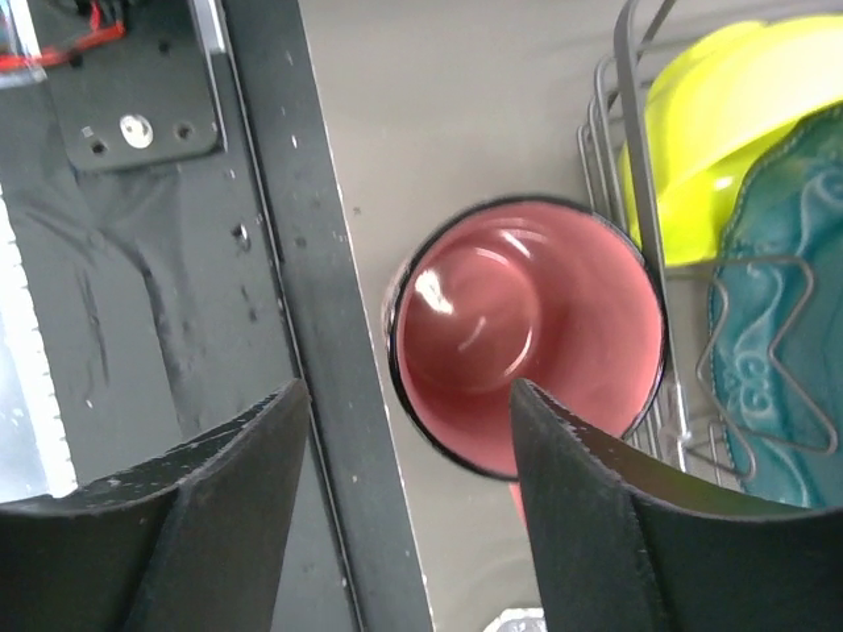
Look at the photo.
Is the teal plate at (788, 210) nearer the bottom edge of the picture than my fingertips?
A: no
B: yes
A
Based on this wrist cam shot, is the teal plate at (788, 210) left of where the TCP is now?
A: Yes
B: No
B
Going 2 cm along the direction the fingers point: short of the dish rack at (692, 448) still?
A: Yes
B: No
A
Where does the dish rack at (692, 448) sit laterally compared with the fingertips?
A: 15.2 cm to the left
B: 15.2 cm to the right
B
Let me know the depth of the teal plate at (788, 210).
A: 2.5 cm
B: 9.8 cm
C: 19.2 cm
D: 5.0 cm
C
